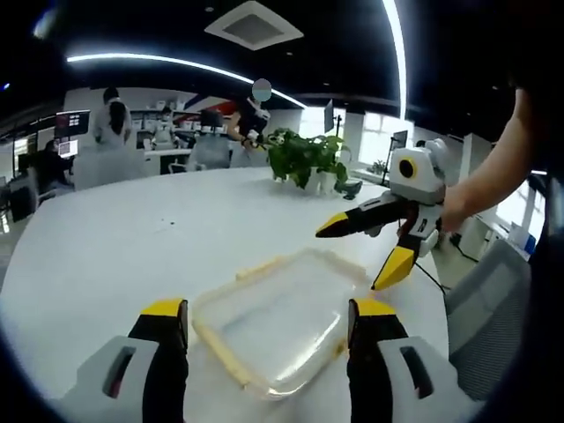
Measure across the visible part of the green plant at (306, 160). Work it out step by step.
True span ~ 21.1 cm
Opposite edges: (302, 188), (310, 138)
Span in pixels = sqrt((310 - 302)**2 + (188 - 138)**2) = 51 px
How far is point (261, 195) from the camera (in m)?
0.70
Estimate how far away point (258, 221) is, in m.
0.47
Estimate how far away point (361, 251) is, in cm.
38.8
